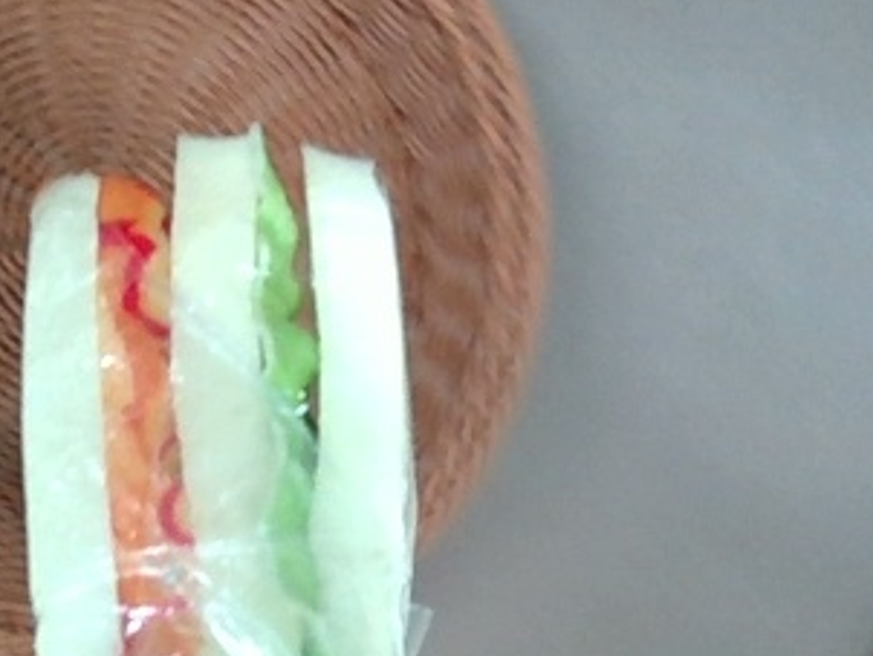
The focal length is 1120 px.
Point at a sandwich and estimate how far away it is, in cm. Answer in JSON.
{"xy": [226, 556], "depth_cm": 12.1}
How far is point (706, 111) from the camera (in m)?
0.399
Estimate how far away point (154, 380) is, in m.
0.133
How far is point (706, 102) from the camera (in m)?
0.399
